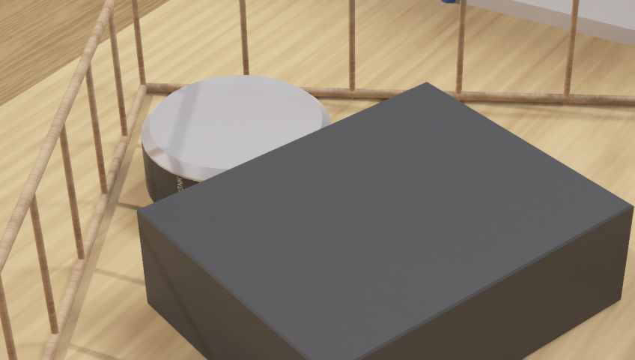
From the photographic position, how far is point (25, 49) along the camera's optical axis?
2371 mm

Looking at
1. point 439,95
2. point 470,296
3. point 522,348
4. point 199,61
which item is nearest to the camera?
point 470,296

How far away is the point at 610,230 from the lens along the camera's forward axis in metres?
0.525

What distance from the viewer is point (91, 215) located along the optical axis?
24.00 inches

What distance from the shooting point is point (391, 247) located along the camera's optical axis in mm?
508

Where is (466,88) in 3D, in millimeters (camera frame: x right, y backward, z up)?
(75, -691, 46)

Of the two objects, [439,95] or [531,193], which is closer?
[531,193]

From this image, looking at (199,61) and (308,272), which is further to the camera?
(199,61)

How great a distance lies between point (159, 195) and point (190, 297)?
0.293 ft

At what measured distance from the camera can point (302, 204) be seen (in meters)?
0.531

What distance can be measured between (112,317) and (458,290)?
149 mm

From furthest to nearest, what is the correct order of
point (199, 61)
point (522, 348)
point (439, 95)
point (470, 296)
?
1. point (199, 61)
2. point (439, 95)
3. point (522, 348)
4. point (470, 296)

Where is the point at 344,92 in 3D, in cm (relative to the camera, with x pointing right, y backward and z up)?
(1.4, -68.3, 4.4)

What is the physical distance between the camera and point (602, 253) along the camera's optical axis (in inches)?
20.81

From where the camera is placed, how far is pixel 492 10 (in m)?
0.758

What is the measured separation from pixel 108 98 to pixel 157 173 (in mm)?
112

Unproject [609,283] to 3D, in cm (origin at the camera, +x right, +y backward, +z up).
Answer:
(11.6, -54.3, -4.1)

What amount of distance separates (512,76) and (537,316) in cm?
20.9

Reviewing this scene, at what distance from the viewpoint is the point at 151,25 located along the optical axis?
0.751 metres

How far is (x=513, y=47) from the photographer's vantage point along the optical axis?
0.724 metres

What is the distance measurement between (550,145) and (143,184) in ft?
0.631

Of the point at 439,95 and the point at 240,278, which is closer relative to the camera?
the point at 240,278

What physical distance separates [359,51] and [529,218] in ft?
0.745
